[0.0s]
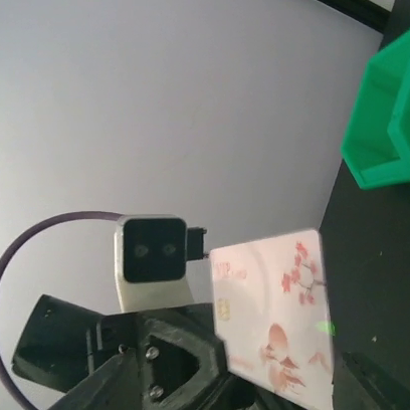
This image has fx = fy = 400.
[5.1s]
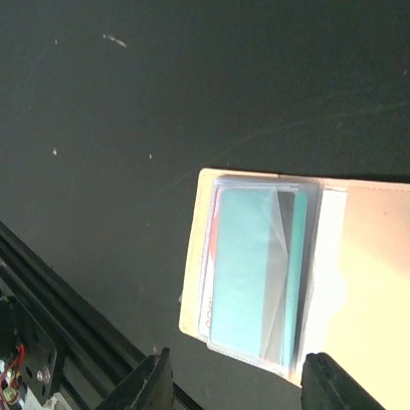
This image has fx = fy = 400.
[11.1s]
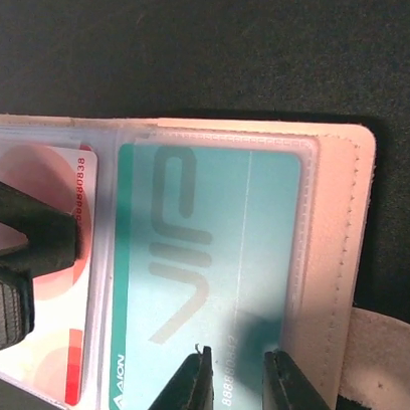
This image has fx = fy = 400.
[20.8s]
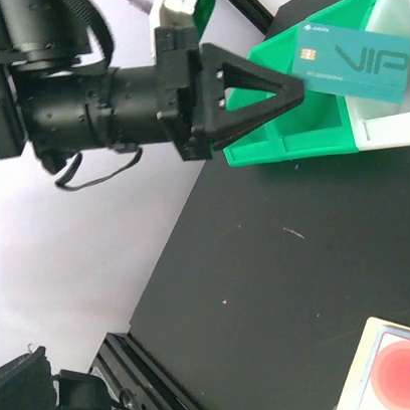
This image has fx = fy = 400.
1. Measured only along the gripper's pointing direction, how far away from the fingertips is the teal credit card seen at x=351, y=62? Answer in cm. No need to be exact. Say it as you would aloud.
Twenty-five centimetres
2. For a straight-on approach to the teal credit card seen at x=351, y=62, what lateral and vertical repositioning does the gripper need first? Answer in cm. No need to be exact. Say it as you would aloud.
Right by nine centimetres, up by six centimetres
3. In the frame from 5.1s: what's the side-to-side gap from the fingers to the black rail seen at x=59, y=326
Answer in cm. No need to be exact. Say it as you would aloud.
Left by sixteen centimetres
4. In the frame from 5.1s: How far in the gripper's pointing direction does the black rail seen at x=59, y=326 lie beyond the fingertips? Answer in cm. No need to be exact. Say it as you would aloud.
Twenty-two centimetres
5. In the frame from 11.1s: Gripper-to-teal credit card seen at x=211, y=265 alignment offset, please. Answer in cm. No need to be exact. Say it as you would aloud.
Left by one centimetre, up by two centimetres
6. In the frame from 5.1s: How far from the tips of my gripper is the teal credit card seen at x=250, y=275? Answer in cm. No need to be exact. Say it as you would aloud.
Twelve centimetres
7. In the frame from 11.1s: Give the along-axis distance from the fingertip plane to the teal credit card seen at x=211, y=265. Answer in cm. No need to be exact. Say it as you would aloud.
Two centimetres
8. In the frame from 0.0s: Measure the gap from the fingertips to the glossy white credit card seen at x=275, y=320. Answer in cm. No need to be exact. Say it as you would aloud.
Four centimetres
